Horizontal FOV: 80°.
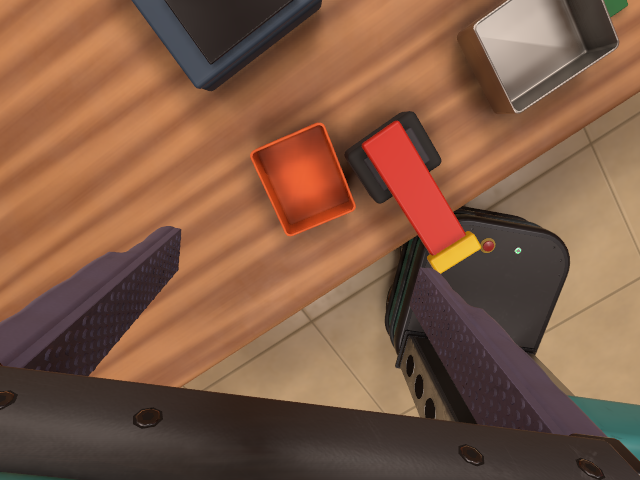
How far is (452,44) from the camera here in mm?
492

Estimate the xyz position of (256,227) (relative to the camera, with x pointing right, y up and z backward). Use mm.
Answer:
(-93, 18, -554)

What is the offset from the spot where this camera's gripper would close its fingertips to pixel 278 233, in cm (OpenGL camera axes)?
(-5.0, 2.5, -35.0)

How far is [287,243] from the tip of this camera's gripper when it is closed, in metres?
0.357

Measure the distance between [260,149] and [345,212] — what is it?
13.4 centimetres

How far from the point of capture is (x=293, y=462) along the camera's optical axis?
0.062 metres

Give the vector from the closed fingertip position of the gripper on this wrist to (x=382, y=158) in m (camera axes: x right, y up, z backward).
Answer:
(0.086, 0.114, -0.250)

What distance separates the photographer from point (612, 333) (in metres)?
1.572

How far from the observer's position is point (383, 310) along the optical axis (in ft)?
4.916

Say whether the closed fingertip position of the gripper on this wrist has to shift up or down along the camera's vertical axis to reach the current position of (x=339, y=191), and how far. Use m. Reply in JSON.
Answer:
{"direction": "up", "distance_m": 0.084}

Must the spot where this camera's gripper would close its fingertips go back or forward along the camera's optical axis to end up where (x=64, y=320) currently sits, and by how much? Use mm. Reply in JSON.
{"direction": "back", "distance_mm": 102}

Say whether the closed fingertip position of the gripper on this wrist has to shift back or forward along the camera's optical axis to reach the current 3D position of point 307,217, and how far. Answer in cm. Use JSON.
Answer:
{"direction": "forward", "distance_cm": 34.0}

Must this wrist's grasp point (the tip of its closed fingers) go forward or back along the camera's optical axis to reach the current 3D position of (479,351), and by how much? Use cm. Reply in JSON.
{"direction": "back", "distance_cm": 7.0}

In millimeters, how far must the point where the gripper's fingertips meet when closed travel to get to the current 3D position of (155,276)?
74

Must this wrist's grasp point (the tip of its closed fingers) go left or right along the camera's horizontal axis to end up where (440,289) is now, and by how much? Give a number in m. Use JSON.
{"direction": "right", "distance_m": 0.068}

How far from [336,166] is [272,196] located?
100 millimetres

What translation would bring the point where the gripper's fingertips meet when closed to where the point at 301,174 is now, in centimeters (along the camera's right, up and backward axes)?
(-1.5, 10.7, -32.3)

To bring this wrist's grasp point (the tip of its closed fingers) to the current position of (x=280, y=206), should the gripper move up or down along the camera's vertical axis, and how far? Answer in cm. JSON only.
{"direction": "up", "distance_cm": 6.3}

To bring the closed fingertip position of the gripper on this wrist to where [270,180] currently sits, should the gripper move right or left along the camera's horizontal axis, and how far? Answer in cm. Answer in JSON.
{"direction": "left", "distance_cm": 5.8}

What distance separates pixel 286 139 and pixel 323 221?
0.406ft
